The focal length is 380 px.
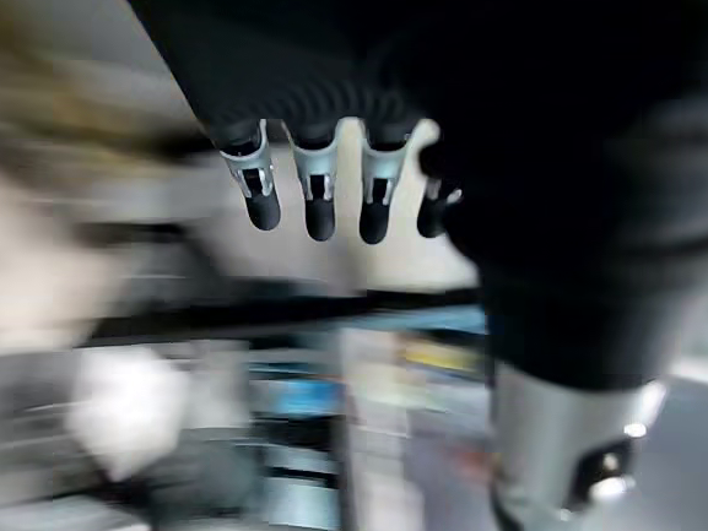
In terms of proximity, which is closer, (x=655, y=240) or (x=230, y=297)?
(x=655, y=240)

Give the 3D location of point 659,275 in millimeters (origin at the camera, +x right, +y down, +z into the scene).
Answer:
(51, 2, 61)

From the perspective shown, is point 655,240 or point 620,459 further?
point 620,459

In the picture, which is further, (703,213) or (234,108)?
(234,108)

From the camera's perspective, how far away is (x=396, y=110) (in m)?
0.08

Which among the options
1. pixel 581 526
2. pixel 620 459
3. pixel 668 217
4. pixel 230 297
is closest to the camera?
pixel 668 217

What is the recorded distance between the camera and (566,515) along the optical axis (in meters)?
0.12

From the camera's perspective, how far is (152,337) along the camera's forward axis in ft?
1.17

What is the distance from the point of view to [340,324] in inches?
12.23

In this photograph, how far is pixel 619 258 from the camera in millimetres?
61

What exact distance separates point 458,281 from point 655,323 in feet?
0.73

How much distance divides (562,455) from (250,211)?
5.90 inches

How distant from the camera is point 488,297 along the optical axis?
0.09m

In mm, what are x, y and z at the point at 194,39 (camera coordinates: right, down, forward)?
(-27, -38, 69)

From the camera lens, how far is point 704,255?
0.194ft

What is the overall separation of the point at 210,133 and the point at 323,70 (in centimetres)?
4.3

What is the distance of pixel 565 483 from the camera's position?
0.11m

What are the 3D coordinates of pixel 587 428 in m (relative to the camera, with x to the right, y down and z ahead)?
(0.061, 0.043, 0.093)

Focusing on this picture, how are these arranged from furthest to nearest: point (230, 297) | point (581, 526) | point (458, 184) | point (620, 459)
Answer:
point (230, 297) > point (581, 526) > point (620, 459) > point (458, 184)

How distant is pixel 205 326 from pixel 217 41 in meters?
0.31

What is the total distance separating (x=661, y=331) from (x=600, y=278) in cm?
2.2

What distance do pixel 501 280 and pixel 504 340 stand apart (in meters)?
0.02

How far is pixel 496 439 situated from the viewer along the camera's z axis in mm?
125
